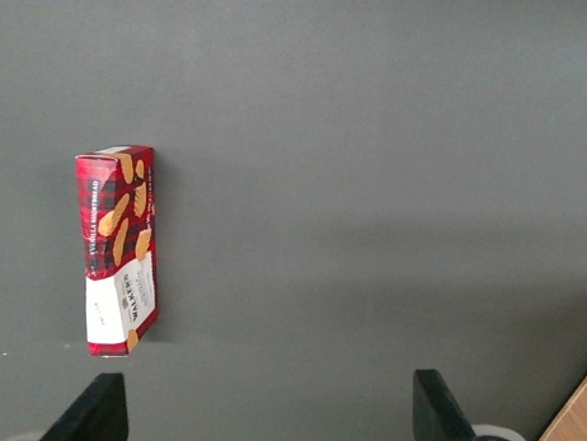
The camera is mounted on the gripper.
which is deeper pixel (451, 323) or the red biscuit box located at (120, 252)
Pixel (451, 323) is deeper.
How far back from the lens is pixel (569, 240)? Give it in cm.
Pixel (569, 240) sits about 55.7 cm away.
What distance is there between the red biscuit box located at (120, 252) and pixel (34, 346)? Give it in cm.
My estimate is 21.5 cm.
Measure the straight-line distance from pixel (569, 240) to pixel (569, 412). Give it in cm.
I'd say 20.7 cm.
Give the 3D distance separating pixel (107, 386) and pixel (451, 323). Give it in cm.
About 51.7 cm, straight-line.
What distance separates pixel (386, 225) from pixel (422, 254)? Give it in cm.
Best guess: 5.5 cm.
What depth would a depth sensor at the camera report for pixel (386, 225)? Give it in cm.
55.2 cm.
